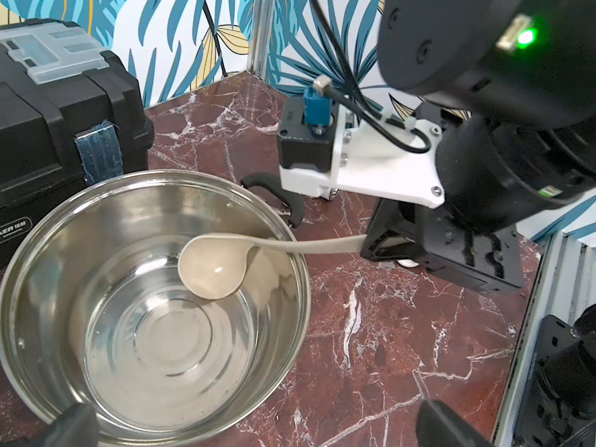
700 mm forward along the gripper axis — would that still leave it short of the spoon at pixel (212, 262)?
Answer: No.
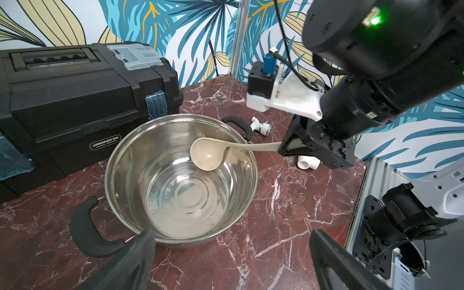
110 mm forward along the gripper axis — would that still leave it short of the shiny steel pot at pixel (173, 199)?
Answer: Yes.
